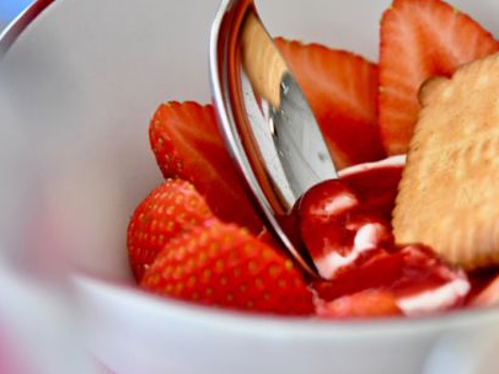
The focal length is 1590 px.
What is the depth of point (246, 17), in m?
0.36
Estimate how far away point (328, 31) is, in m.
0.40
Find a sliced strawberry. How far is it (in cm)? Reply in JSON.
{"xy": [227, 272], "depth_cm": 29.5}
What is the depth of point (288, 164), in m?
0.36
